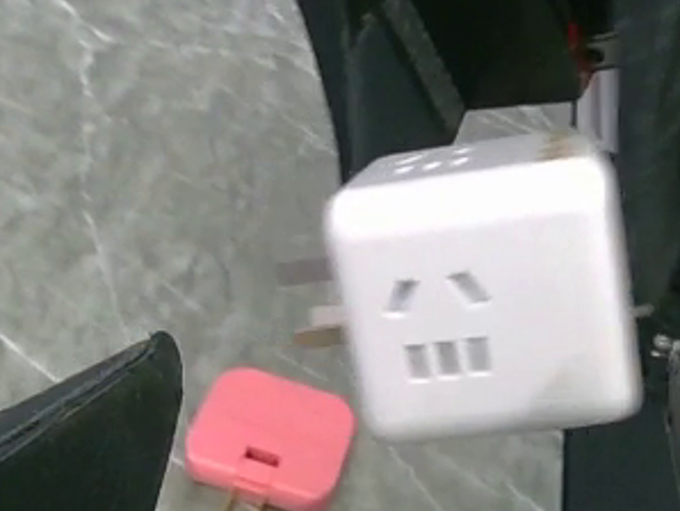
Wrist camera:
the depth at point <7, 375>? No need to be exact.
0.40 m from the camera.
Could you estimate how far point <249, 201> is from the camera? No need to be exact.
I'd say 0.52 m.
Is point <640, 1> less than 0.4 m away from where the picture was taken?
Yep
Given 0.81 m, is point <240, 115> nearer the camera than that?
Yep
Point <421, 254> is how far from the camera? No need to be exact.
Around 0.18 m.
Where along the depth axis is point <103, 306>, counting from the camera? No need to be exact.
Somewhere near 0.44 m.
